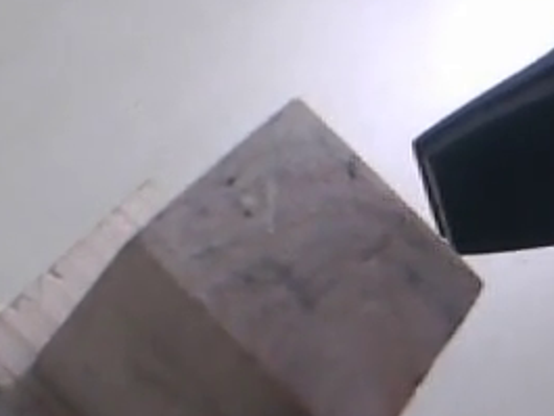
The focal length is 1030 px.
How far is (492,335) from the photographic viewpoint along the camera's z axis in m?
0.470

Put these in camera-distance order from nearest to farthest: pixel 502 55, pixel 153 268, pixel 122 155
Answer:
pixel 153 268 < pixel 122 155 < pixel 502 55

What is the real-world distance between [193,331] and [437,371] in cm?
33.6

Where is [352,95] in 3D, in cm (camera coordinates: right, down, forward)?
(3.7, -5.5, 50.3)

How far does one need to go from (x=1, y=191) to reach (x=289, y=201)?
0.872 ft

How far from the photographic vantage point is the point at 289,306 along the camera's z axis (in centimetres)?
12.5

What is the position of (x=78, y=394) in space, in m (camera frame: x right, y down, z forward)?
(-0.028, 0.026, 0.145)

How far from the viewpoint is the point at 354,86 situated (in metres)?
0.505

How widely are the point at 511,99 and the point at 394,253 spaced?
6.1cm

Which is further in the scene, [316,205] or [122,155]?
[122,155]

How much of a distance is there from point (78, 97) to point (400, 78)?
0.595 feet

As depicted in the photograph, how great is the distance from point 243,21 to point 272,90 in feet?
0.126

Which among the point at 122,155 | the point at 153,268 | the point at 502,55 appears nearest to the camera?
the point at 153,268

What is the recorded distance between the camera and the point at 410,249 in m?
0.140

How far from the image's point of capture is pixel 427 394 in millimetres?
434

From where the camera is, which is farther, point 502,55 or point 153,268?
point 502,55

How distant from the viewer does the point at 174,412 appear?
0.442 ft

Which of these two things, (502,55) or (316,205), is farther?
(502,55)

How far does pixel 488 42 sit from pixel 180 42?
7.92 inches

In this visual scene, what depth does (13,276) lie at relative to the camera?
364 mm

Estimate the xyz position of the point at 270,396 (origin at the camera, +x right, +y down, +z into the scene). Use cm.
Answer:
(-0.1, 2.3, 12.2)

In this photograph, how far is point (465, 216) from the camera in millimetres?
194

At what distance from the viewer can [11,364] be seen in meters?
0.148
